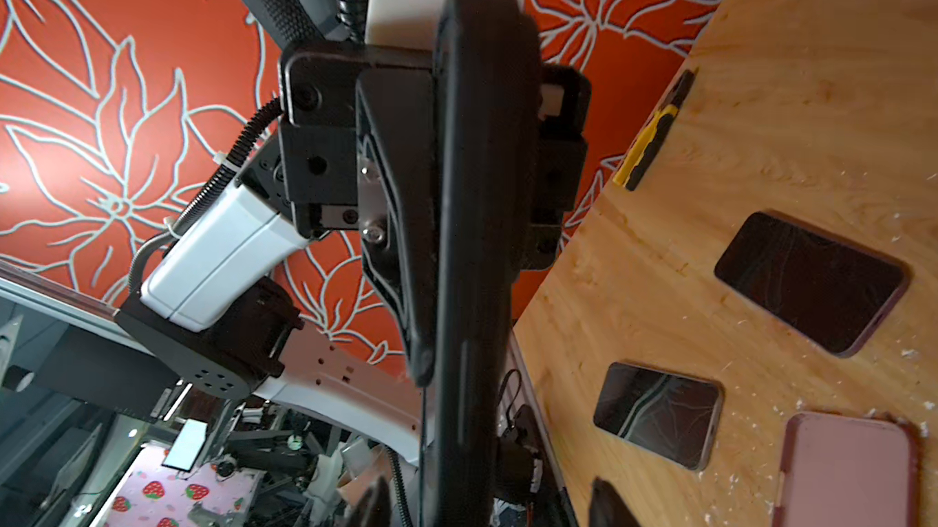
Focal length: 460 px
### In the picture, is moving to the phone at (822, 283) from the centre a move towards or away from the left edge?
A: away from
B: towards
A

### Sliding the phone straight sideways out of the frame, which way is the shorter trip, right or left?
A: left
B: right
B

